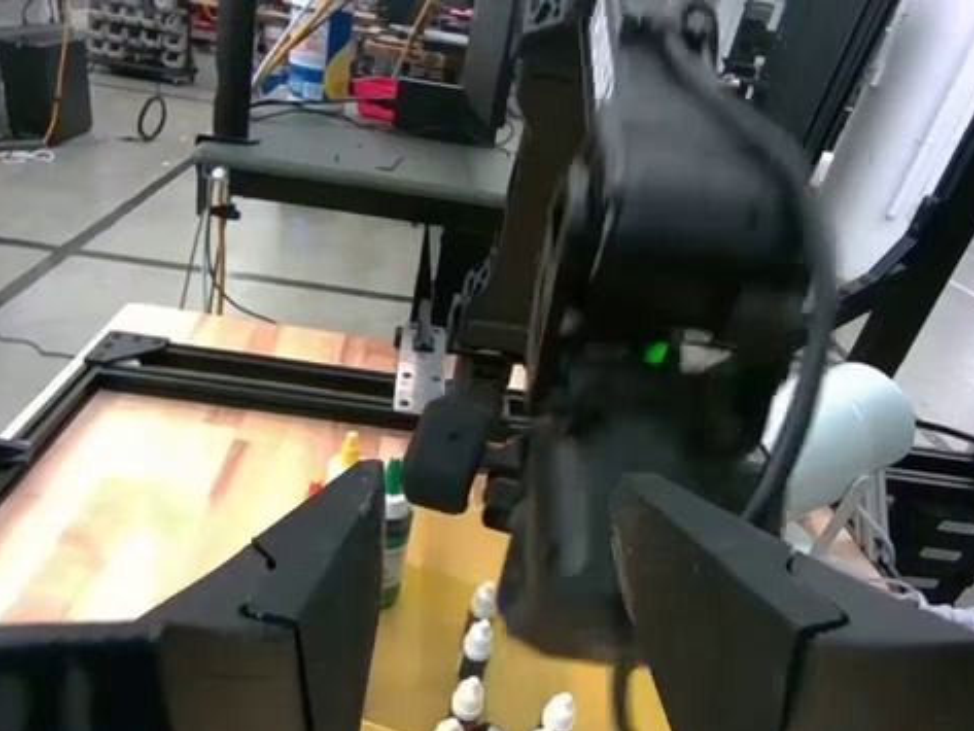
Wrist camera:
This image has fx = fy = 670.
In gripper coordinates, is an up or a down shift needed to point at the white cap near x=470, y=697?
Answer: down
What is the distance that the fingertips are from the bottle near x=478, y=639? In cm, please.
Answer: 33.5
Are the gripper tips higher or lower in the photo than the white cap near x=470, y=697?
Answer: higher
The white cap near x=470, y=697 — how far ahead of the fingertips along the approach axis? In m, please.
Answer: 0.194
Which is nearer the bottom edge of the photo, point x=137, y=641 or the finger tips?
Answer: point x=137, y=641
